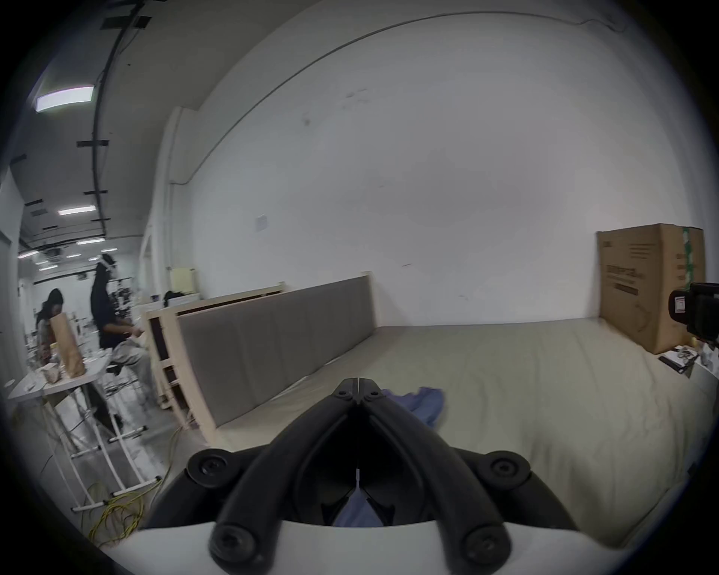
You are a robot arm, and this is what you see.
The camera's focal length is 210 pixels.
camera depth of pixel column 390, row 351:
98.0 centimeters
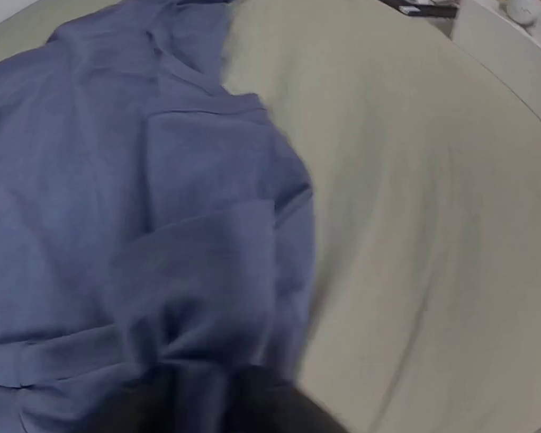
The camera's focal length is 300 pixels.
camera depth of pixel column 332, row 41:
26.2 centimeters
